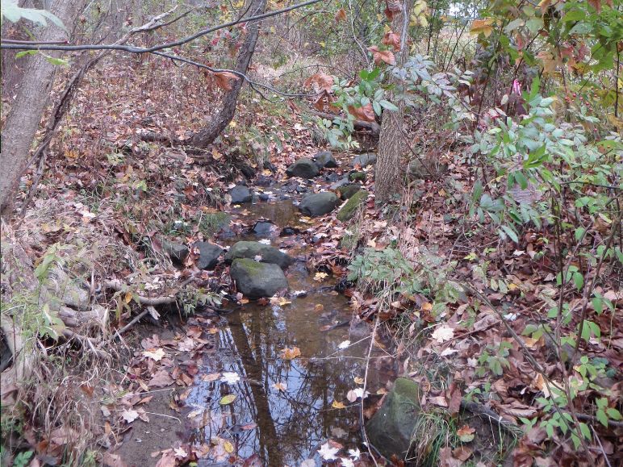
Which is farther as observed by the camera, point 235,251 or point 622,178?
point 235,251

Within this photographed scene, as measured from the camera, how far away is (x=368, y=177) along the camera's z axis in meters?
8.41

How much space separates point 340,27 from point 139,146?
6.41m

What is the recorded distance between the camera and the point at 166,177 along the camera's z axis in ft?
23.5

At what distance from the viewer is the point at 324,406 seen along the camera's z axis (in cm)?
398

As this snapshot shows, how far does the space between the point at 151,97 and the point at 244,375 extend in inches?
258

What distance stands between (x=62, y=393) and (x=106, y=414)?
49cm

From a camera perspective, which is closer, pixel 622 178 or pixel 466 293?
pixel 622 178

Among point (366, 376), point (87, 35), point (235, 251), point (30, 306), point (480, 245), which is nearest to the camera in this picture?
point (30, 306)

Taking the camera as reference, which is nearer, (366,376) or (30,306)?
(30,306)

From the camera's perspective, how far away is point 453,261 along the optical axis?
4.81 m

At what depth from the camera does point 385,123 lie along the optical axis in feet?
21.8

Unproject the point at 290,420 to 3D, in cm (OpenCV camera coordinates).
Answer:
(-17, 147, 384)

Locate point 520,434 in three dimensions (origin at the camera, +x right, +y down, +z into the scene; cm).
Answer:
(132, 127, 308)

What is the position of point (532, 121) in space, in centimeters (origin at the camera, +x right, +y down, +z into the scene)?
(118, -60, 260)

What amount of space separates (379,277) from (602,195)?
6.83 feet

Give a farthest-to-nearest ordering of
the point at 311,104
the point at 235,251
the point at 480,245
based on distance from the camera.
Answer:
the point at 311,104 > the point at 235,251 > the point at 480,245

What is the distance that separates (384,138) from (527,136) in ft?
13.8

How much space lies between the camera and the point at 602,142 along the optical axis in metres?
2.99

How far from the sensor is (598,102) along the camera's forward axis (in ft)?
17.0

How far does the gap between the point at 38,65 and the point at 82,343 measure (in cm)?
200

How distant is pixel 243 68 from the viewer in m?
8.31

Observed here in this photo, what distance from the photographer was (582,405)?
2.97 meters
